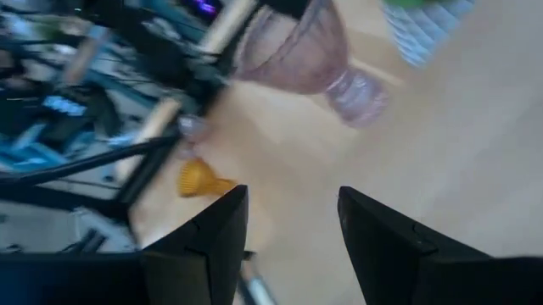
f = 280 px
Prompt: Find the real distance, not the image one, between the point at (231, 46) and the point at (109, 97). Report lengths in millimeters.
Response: 1655 millimeters

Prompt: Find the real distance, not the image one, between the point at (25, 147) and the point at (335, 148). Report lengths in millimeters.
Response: 2292 millimeters

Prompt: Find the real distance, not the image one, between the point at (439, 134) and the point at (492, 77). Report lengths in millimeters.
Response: 53 millimeters

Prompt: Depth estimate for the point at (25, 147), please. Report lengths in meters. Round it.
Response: 1.87 meters

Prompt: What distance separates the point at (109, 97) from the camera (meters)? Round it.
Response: 1.92 meters

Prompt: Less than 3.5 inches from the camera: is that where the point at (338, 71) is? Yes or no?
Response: no

